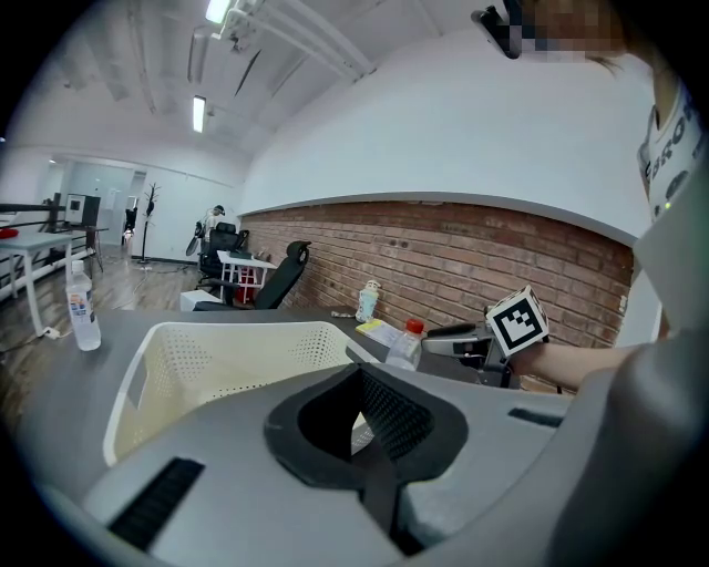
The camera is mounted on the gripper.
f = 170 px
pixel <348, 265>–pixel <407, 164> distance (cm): 68
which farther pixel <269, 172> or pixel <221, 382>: pixel <269, 172>
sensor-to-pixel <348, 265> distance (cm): 110
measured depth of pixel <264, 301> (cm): 111
